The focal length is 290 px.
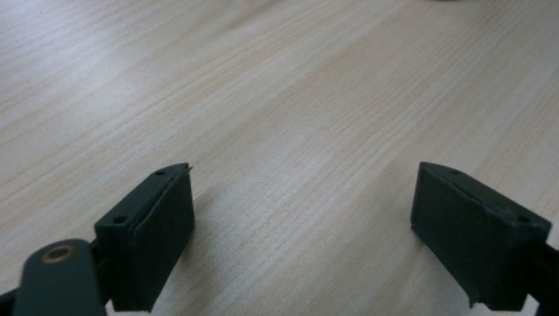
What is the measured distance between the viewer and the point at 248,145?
12.2 cm

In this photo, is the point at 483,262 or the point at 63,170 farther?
the point at 63,170

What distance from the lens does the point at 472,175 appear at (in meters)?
0.116

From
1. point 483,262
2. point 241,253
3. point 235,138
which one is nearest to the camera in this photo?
point 483,262

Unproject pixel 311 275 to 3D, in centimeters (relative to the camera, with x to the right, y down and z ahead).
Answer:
(1.1, 4.0, 9.7)

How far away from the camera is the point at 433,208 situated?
0.270ft

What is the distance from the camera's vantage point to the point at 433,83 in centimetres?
14.0

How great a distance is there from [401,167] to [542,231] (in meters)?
0.060

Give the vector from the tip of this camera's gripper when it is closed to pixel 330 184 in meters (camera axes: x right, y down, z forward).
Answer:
(0.010, 0.003, 0.000)

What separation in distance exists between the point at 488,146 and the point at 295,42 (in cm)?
10.3

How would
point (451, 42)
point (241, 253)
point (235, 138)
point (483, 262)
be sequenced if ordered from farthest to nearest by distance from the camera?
point (451, 42) > point (235, 138) > point (241, 253) > point (483, 262)

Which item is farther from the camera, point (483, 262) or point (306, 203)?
point (306, 203)

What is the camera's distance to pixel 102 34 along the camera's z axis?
0.154m

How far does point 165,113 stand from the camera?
0.129m

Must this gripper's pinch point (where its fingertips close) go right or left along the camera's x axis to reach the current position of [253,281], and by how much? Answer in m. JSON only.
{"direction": "left", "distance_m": 0.018}

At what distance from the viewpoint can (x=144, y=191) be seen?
0.071 m

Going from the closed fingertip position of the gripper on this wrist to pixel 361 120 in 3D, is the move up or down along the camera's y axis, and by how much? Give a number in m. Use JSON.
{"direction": "up", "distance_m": 0.024}

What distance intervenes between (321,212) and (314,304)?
0.103ft

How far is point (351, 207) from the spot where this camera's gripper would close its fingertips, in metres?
0.021

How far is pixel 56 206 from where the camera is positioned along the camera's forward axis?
0.108 m

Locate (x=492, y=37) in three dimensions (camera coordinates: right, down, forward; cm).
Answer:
(11.7, -6.6, 15.6)

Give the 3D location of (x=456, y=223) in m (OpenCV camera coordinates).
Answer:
(0.046, 0.017, 0.074)

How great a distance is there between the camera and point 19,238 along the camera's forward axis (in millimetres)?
102

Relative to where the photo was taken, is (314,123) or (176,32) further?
(176,32)

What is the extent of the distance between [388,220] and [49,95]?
160mm

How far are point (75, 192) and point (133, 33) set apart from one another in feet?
0.304
